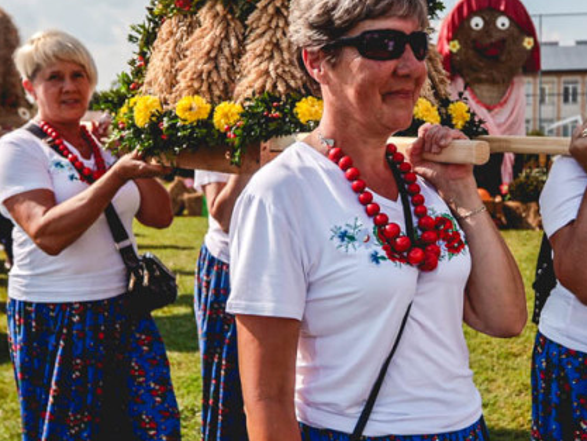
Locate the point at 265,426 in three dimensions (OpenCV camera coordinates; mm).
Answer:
(-54, 424, 1457)

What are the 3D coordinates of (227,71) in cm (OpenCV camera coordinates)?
(-23, -55, 271)

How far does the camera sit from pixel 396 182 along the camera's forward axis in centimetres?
175

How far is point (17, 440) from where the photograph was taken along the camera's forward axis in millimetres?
4961

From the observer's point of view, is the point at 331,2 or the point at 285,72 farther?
the point at 285,72

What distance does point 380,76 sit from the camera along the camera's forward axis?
1.60 m

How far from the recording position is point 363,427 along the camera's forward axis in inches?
60.6

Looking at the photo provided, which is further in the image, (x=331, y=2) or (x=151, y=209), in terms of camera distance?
(x=151, y=209)

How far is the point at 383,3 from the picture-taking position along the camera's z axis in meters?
1.58

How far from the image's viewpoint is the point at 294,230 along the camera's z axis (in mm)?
1518

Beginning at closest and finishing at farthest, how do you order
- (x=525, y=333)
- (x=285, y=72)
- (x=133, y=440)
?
(x=285, y=72) → (x=133, y=440) → (x=525, y=333)

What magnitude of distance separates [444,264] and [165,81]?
5.30ft

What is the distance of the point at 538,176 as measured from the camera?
14.5 m

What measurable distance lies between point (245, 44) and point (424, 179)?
1.19 meters

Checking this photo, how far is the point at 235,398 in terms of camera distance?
3.41 metres

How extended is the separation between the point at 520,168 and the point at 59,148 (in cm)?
1324

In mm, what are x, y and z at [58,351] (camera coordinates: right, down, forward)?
(-913, 523, 2915)

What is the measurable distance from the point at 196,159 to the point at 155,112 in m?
0.22

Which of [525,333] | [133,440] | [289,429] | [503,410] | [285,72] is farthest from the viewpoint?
[525,333]

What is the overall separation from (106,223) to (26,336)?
1.81 feet

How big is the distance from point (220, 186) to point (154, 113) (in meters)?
0.84

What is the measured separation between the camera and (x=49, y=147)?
295cm

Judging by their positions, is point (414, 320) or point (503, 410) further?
point (503, 410)
